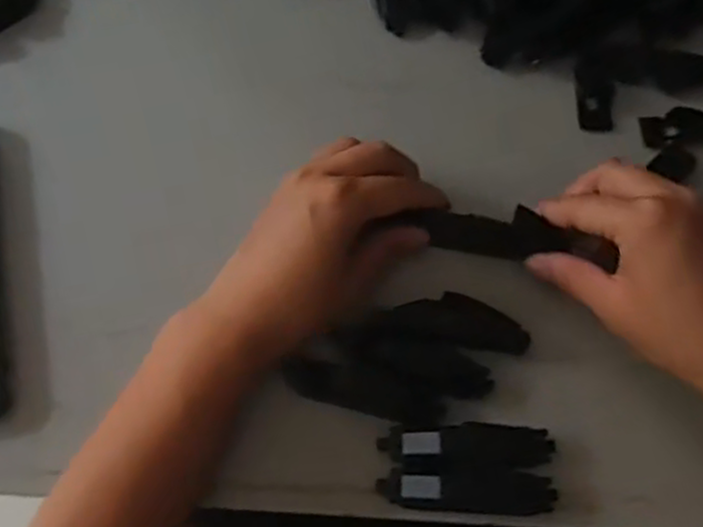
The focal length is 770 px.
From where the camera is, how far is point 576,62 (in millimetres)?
448

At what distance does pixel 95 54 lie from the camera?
1.434ft

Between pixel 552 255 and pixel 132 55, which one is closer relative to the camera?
pixel 552 255

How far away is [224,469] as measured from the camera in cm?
35.7

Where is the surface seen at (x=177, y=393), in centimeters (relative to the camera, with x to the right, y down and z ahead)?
(-7.4, 5.5, 32.5)

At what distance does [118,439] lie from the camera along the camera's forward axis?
31.9 cm

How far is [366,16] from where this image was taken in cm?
45.6

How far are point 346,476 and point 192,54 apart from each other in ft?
0.82

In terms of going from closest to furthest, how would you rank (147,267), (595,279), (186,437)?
(186,437), (595,279), (147,267)

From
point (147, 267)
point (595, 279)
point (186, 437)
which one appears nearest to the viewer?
point (186, 437)

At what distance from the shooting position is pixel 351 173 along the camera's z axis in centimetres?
36.7

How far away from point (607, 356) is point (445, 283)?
8.8 cm

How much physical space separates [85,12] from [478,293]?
0.28 meters

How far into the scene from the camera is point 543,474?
374mm

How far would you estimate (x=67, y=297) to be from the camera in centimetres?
40.2

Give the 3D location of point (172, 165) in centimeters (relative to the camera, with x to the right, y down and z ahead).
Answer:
(-10.2, -5.6, 43.1)

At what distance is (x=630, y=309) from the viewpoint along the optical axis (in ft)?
1.16

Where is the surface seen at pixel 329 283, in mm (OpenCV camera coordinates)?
(-10, 9, 356)

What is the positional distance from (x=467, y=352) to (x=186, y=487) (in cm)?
15.2

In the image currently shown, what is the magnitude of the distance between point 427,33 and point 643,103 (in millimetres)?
130

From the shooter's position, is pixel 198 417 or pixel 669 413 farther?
pixel 669 413

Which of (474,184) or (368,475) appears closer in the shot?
(368,475)
